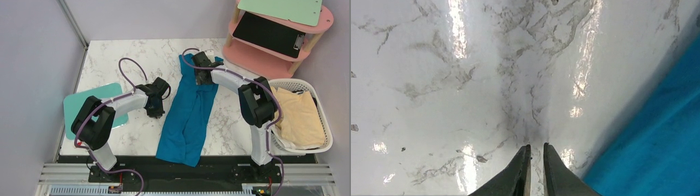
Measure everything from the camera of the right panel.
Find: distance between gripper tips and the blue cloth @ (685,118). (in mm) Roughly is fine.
82 millimeters
